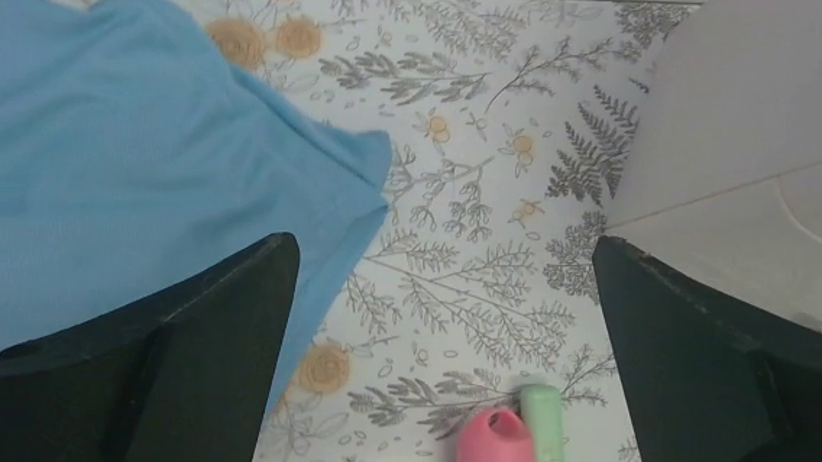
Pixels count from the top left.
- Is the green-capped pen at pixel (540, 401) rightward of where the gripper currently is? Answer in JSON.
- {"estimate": true}
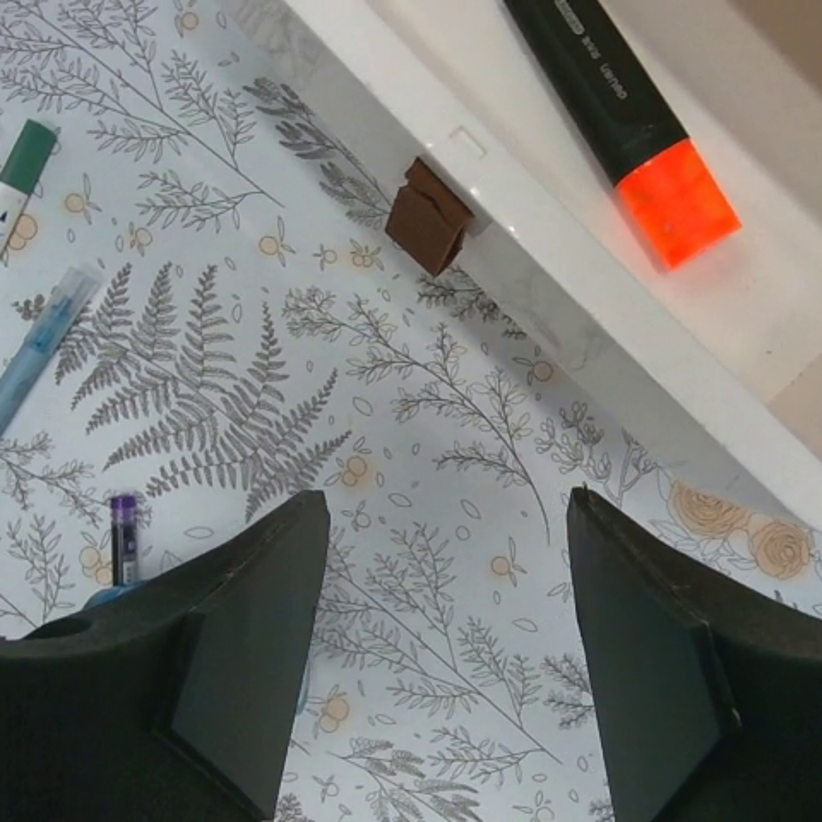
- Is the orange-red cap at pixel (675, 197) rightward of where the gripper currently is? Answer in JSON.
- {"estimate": true}
